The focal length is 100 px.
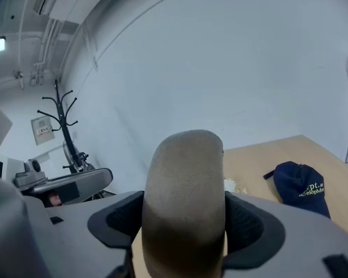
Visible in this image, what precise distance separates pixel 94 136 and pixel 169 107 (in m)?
1.666

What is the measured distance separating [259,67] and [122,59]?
128.3 cm

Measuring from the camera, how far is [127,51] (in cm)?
88.9

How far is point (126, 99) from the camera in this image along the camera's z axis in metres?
1.075

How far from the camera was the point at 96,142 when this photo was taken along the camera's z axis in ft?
5.712

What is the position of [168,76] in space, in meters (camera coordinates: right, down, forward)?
(-0.051, -0.517, 0.788)

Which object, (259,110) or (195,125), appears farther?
(195,125)

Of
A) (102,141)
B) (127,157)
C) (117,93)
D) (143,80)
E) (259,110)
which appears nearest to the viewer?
(259,110)

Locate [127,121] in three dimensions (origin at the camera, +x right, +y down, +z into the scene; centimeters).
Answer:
(-53.8, -20.0, 116.4)

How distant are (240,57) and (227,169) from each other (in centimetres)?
73.2

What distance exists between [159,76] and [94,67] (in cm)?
123.8

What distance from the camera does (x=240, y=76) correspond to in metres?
0.562

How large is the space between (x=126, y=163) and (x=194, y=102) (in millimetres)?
1270

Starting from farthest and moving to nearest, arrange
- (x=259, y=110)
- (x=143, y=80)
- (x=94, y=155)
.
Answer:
(x=94, y=155) > (x=143, y=80) > (x=259, y=110)

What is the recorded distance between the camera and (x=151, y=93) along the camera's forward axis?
905mm

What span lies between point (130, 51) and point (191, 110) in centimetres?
91.8

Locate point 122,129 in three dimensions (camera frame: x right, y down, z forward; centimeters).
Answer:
(-65.5, -11.3, 125.8)

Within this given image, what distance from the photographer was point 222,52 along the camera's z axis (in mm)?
558

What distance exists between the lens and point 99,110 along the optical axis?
1.379 metres

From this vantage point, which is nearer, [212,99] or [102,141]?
[212,99]

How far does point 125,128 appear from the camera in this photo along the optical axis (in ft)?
3.992

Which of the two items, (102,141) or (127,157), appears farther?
(102,141)

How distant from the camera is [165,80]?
0.811 m
